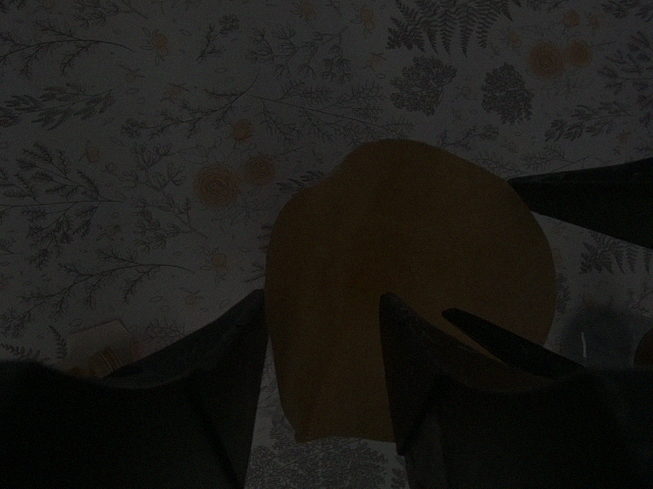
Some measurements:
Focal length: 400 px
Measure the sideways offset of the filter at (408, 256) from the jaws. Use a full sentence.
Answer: The off-center distance of the filter at (408, 256) from the gripper centerline is 3.6 cm to the right.
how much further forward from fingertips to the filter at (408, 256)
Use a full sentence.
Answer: Counting only the direction the gripper points, the filter at (408, 256) is ahead of the jaw tips by 2.6 cm.
